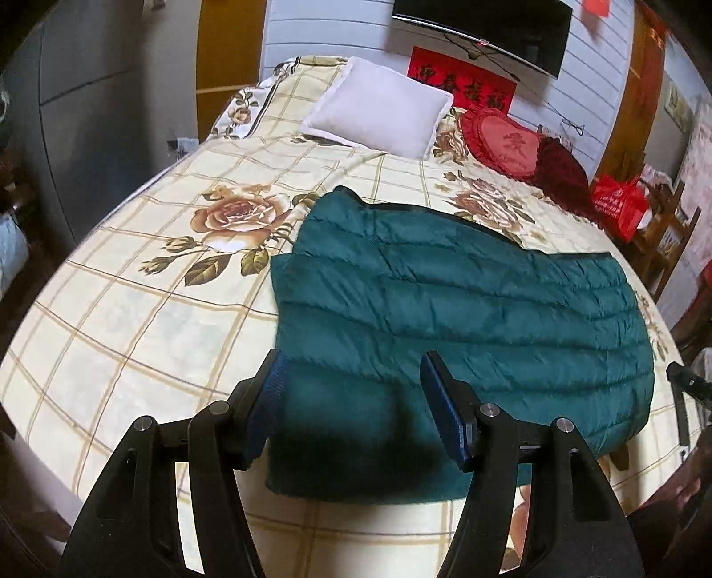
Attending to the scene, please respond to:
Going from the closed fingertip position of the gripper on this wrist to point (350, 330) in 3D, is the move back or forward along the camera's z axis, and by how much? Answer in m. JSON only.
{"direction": "forward", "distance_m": 0.046}

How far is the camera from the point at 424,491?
0.431 feet

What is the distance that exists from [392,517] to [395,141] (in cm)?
83.6

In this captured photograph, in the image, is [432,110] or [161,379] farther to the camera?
[432,110]

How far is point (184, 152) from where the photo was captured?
1.168 metres

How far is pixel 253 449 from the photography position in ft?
0.224

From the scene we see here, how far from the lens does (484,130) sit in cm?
91.7

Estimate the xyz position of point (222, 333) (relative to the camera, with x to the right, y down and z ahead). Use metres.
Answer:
(-0.131, 0.042, 0.253)

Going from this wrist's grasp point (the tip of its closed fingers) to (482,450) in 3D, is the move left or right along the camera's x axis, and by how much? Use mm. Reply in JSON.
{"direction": "right", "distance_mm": 37}

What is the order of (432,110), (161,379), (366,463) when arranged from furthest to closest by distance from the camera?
(432,110)
(161,379)
(366,463)

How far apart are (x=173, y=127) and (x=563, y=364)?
1.727 meters

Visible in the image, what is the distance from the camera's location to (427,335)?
0.185 meters

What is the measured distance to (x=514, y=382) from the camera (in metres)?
0.160

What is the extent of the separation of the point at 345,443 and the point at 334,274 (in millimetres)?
117

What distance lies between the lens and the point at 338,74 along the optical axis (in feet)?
2.455

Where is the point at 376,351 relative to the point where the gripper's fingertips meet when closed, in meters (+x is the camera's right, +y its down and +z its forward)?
(0.015, 0.003, 0.040)

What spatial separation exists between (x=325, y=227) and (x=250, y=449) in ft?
0.631

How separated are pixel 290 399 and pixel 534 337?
0.609 ft

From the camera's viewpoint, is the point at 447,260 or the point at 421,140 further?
the point at 421,140

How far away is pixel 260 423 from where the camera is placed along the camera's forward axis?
79mm

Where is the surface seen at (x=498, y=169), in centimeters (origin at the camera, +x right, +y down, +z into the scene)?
(61.3, -51.1, 95.2)

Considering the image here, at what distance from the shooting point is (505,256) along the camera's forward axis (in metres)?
0.234

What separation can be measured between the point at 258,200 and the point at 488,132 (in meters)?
1.020

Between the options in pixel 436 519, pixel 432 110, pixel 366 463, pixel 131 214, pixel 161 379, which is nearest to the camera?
pixel 366 463

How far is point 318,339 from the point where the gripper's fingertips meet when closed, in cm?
4.4

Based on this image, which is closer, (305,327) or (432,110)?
(305,327)

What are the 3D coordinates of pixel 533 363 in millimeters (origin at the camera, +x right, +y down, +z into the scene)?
(135, 54, 166)
